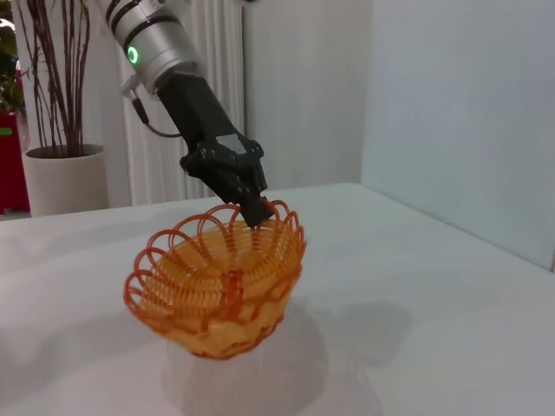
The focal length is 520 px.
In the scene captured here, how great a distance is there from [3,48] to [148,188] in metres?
0.935

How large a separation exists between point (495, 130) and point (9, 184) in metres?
2.438

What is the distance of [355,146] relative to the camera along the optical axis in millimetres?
1163

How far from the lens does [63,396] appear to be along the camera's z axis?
0.369 metres

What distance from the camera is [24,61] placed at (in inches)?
89.32

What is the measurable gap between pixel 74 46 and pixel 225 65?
641mm

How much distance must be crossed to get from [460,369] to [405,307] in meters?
0.100

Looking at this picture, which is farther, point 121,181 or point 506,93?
point 121,181

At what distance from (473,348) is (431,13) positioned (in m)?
0.470

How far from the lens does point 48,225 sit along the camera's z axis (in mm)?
715

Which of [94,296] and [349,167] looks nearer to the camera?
[94,296]

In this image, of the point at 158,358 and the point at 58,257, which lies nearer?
the point at 158,358

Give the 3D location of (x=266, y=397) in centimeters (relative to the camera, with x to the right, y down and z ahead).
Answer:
(-1.2, 13.0, 36.6)

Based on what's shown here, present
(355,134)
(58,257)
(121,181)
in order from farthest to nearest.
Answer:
(121,181) → (355,134) → (58,257)

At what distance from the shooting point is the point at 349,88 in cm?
116.0

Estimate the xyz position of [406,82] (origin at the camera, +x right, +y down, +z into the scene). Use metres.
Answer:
(0.179, -0.185, 0.770)

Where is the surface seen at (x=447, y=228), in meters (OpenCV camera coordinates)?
(0.216, 0.025, 0.697)

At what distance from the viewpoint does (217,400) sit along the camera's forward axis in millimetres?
363

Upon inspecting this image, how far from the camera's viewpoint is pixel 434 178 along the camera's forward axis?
0.731 metres

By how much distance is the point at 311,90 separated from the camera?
134.7cm

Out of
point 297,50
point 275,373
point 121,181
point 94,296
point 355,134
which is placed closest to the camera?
point 275,373

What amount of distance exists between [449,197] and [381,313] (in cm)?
28.6

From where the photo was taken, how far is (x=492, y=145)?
0.625 m
